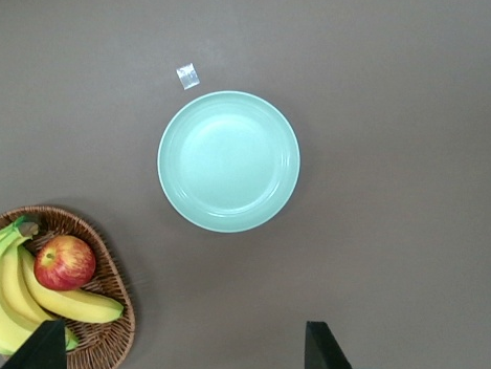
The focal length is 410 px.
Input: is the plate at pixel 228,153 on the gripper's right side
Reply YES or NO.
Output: YES
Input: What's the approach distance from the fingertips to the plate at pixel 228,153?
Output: roughly 42.6 cm
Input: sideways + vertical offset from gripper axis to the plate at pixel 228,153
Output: right 3.3 cm, up 5.8 cm
